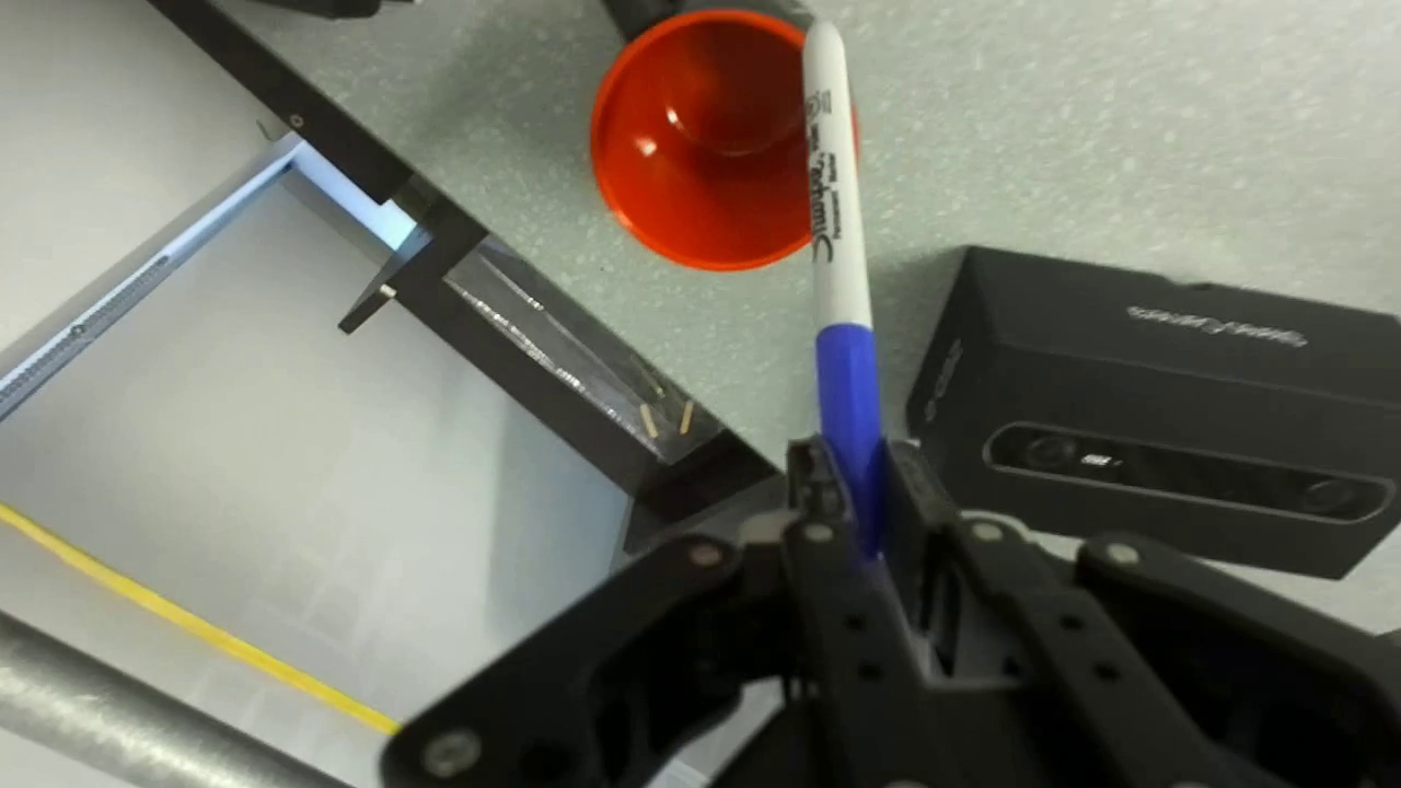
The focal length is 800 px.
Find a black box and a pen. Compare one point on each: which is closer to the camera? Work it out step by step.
Black box: at (1141, 403), depth ~ 32.1 cm
Pen: at (848, 381), depth ~ 16.8 cm
Depths: 16.8 < 32.1
Answer: pen
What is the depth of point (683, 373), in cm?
43.4
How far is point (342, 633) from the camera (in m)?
0.725
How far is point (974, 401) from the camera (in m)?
0.332
